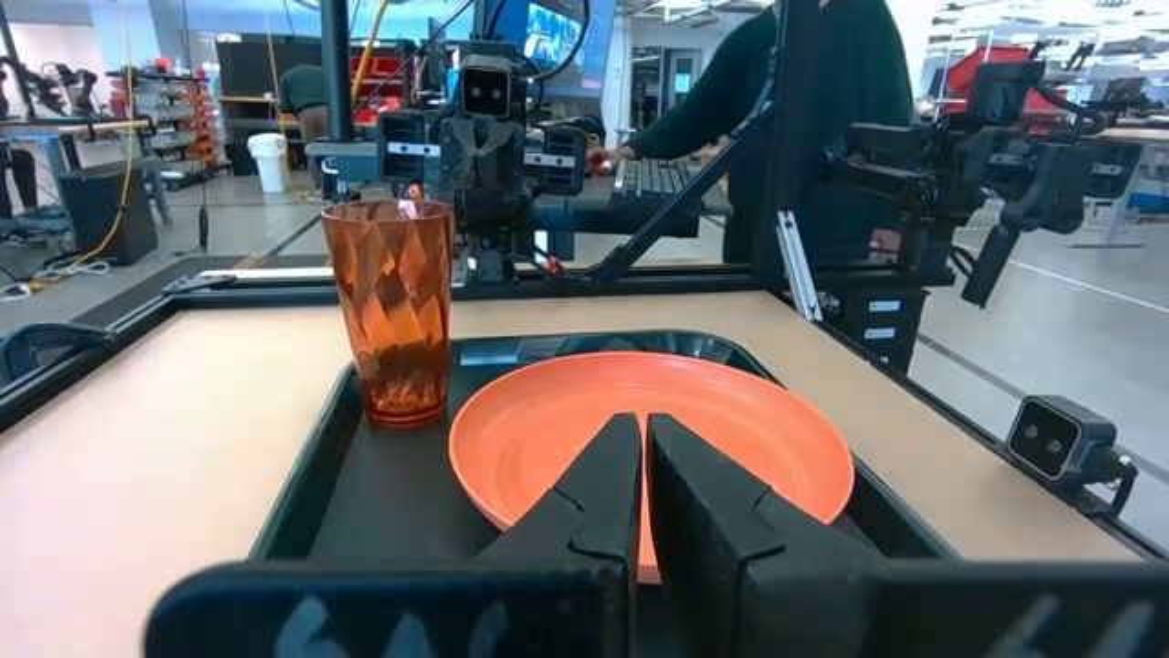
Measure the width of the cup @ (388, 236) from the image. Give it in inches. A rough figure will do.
3in
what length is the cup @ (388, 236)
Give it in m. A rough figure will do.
0.16m
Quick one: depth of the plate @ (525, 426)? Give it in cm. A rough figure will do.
41cm
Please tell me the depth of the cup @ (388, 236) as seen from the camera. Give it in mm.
381mm
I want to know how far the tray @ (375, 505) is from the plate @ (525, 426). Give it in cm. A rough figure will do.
11cm
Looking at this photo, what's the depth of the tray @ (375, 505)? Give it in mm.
357mm
